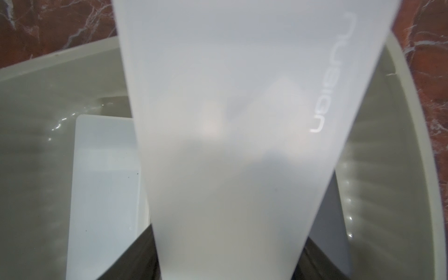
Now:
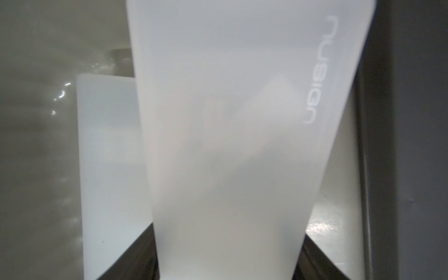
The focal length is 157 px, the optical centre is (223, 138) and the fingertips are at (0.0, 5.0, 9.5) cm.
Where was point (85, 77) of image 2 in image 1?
[82, 116]
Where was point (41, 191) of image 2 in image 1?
[33, 198]
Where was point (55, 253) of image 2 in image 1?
[38, 250]
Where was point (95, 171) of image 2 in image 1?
[84, 177]
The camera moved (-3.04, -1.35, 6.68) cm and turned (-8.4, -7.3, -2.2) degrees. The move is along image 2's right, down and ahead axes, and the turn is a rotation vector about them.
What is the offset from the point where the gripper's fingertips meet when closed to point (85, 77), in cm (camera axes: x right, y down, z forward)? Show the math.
Same point in image 1: (82, 116)
Lens distortion: small
Corrected for the turn = (82, 116) rotated by (8.4, 7.3, 2.2) degrees = (112, 90)
Parallax in x = 112 - 85 = 27 px
Pixels from centre = 112 - 223 = -111 px
Depth = (focal length · move right - pixels from centre · move ahead) / parallax = (157 · (-3.04) - (-111) · 6.68) / 27 = (-477.28 - (-741.48)) / 27 = 264.2 / 27 = 9.8 cm
Right of the camera ≈ -8.6 cm
Down from the camera ≈ -3.6 cm
From the fingertips = (right, down, depth) - fingertips = (-8.6, -3.6, 9.8) - (0.0, 5.0, 9.5) = (-8.6, -8.6, 0.3) cm
Between the fingers? no
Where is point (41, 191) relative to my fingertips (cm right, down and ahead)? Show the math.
Same point in image 1: (33, 198)
Lens distortion: small
Corrected for the turn = (33, 198) rotated by (8.4, 7.3, 2.2) degrees = (80, 161)
Parallax in x = 80 - 41 = 39 px
Pixels from centre = 80 - 223 = -143 px
Depth = (focal length · move right - pixels from centre · move ahead) / parallax = (157 · (-3.04) - (-143) · 6.68) / 39 = (-477.28 - (-955.24)) / 39 = 477.96 / 39 = 12.3 cm
Right of the camera ≈ -14.3 cm
Down from the camera ≈ 3.9 cm
From the fingertips = (right, down, depth) - fingertips = (-14.3, 3.9, 12.3) - (0.0, 5.0, 9.5) = (-14.3, -1.1, 2.8) cm
Between the fingers? no
